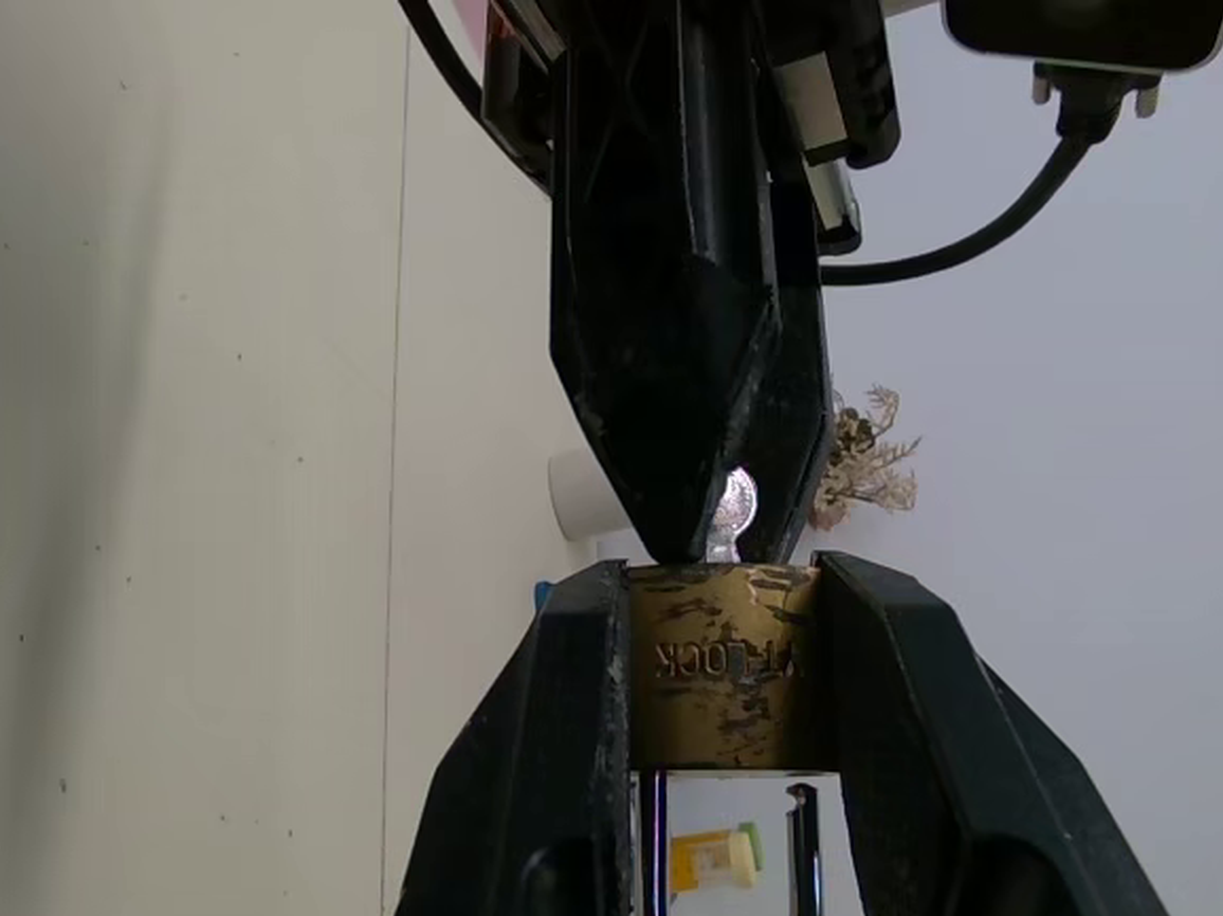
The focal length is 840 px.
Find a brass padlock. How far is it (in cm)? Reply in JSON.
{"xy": [718, 684], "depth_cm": 9.2}
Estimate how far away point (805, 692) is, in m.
0.09
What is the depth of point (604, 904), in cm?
6.2
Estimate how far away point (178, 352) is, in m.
0.28
